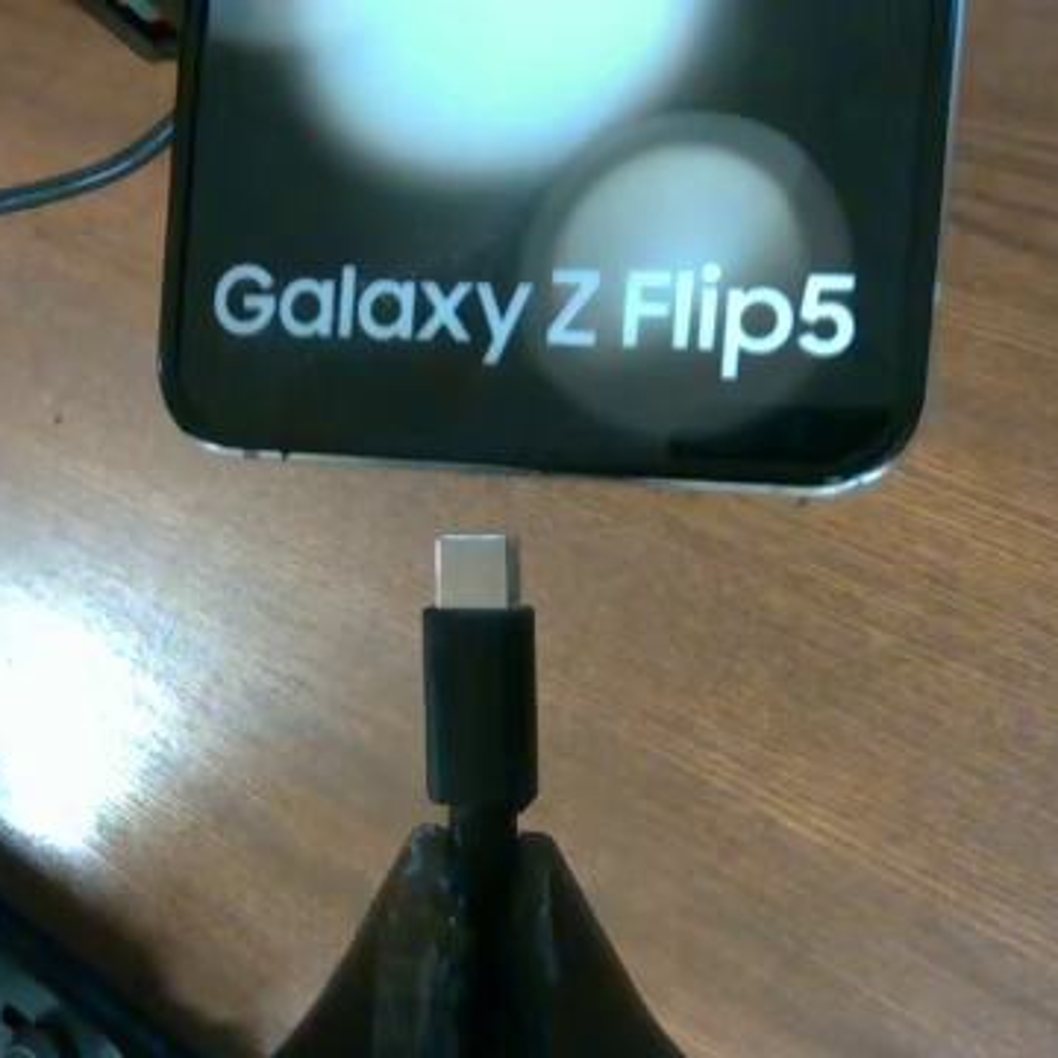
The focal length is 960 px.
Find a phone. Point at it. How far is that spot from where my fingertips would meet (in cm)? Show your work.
Where the fingertips would meet: at (495, 876), depth ≈ 9.5 cm
Phone: at (553, 251), depth ≈ 8.1 cm
Forward = object depth - fingertip depth = 8.1 - 9.5 = -1.4 cm
Right of the fingertips ≈ 0.5 cm
Down from the fingertips ≈ -5.8 cm
Straight-line distance = √(forward² + right² + down²) = √((-1.4)² + 0.5² + (-5.8)²) = 6.0 cm
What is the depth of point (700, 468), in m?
0.078
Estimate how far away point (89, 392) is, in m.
0.373
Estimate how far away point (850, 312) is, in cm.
7.6
